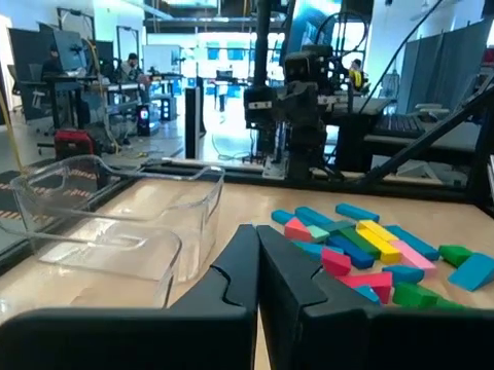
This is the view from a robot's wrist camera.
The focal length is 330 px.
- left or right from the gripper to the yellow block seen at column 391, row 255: right
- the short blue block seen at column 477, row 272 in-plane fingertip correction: 304 mm right, 181 mm down
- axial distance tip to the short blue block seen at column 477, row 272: 252 mm
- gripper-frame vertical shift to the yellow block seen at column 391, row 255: 182 mm down
